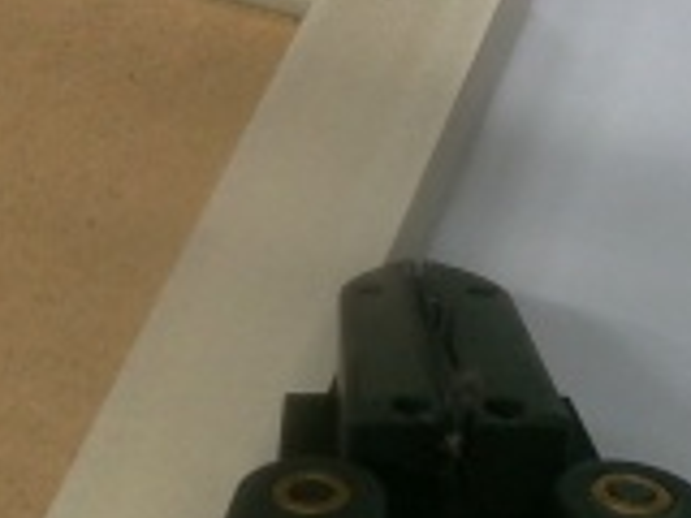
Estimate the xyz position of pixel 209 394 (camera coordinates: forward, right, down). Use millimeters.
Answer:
(99, -15, 15)

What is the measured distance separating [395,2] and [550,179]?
0.101 feet

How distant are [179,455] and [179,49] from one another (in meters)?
0.069

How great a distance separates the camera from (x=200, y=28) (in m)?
0.143

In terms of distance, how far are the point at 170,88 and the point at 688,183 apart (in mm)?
74

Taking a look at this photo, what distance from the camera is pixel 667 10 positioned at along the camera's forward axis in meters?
0.142

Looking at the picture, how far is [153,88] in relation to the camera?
139 mm

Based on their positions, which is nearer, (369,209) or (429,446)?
(429,446)

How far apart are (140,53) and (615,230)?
75 millimetres

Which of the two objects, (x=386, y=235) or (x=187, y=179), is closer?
(x=386, y=235)

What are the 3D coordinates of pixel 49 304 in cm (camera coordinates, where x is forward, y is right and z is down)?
(12.0, -3.8, 0.6)

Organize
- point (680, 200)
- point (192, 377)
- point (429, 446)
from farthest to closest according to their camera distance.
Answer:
point (680, 200)
point (192, 377)
point (429, 446)

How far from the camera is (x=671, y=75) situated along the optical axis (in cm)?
13.7

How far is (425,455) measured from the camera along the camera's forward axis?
2.93 inches

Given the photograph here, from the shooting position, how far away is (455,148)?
0.381 feet

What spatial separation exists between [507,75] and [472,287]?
4.6 cm

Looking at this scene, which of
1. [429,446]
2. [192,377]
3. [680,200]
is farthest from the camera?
[680,200]

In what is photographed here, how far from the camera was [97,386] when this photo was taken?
112mm

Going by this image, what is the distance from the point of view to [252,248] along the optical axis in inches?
4.31

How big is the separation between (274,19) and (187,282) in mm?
51

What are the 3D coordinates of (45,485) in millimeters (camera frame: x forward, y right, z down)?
(105, -34, 26)

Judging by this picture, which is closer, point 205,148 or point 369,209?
point 369,209

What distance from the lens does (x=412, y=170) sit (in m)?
0.108
